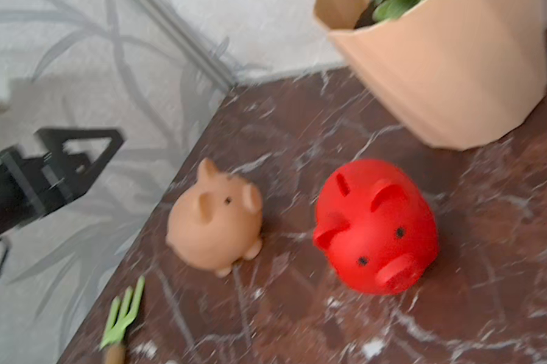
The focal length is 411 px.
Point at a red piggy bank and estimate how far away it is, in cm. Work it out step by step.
Location: (374, 225)
Endpoints: (333, 172), (415, 283)
Size in the image = sqrt((415 - 333)^2 + (283 - 172)^2) = 138 px
Physical size ≈ 11.1 cm
Depth = focal length * physical size / size in the image = 411 * 11.1 / 138 = 33.1 cm
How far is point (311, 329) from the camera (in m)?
0.42
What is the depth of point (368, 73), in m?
0.38
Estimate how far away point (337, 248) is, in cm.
33.5
